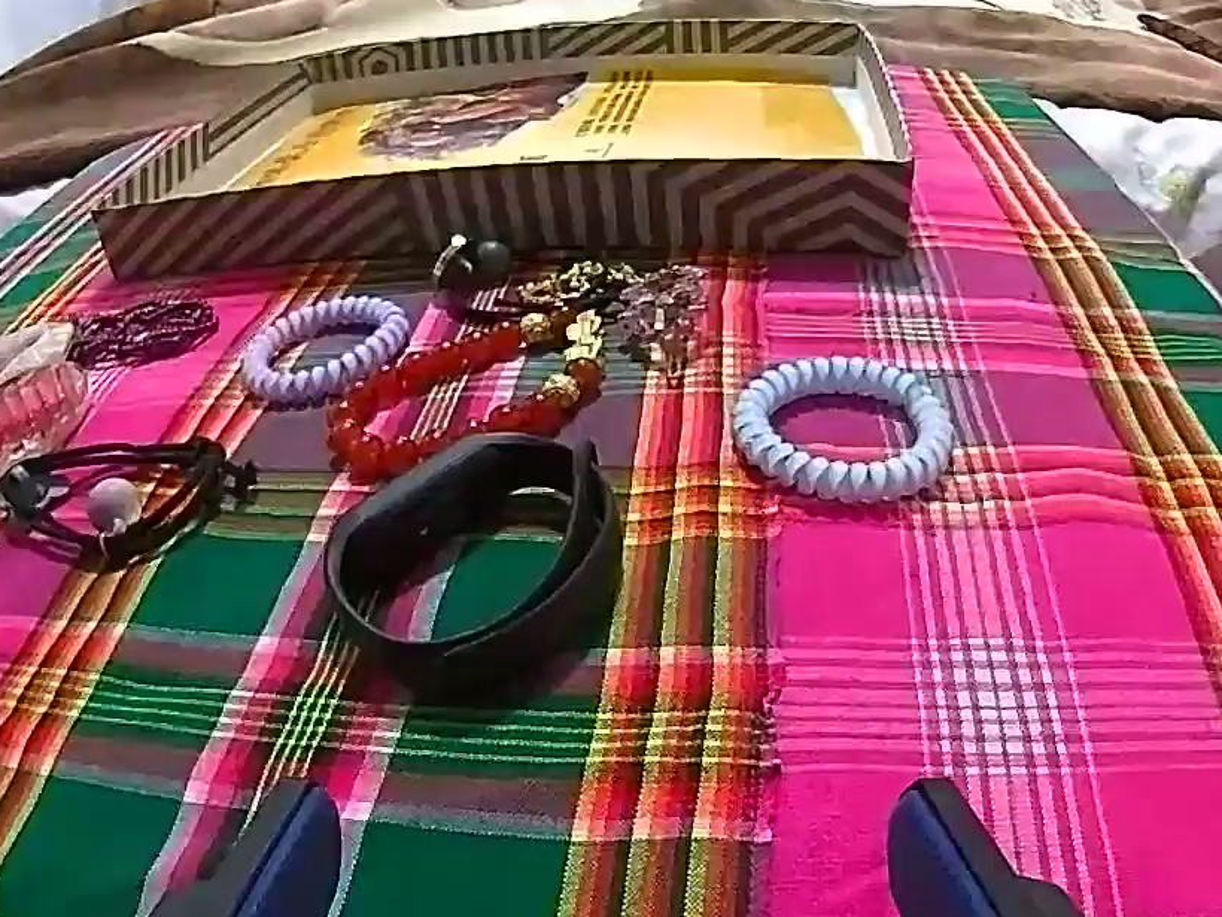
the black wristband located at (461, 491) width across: 62 millimetres
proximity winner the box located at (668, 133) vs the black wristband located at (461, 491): the black wristband
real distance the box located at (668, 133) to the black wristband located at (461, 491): 262 millimetres
